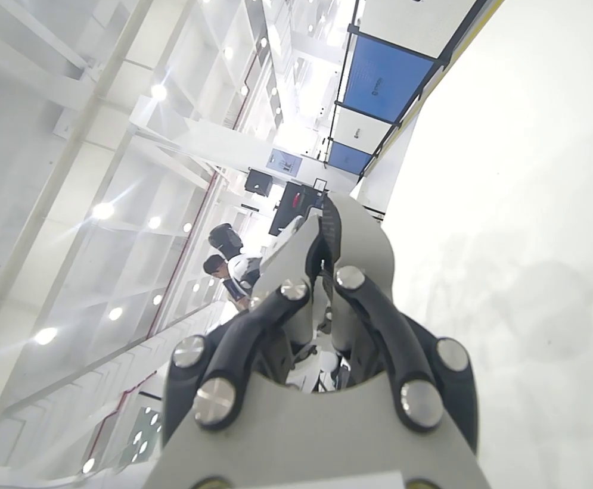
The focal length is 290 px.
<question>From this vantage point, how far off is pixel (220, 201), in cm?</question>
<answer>805.7cm</answer>
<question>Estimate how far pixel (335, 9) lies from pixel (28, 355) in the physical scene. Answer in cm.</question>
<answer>1049.1cm</answer>
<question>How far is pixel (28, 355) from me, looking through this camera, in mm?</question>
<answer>5703mm</answer>
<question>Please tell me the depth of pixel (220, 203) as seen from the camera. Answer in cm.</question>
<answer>805.2cm</answer>
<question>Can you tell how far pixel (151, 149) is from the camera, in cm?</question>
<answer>654.8cm</answer>
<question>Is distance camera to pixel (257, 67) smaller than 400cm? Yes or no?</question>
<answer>No</answer>
